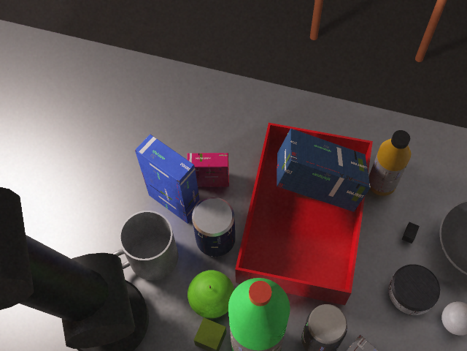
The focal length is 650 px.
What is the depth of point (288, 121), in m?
1.330
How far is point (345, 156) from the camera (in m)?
1.161
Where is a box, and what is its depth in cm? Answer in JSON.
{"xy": [210, 169], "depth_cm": 119.9}
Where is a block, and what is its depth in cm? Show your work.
Pixel: (410, 232)
Edges: (407, 240), (414, 224)
Apparent span = √((414 - 407)² + (240 - 224)²) = 17 px
Physical span ≈ 3.4 cm
Depth = focal length × physical span / apparent span = 650 × 3.4 / 17 = 130.0 cm
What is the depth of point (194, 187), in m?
1.147
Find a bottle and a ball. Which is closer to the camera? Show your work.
Bottle: at (258, 316), depth ≈ 87.6 cm
Ball: at (455, 318), depth ≈ 109.1 cm
Comparison: 87.6 < 109.1
Answer: bottle
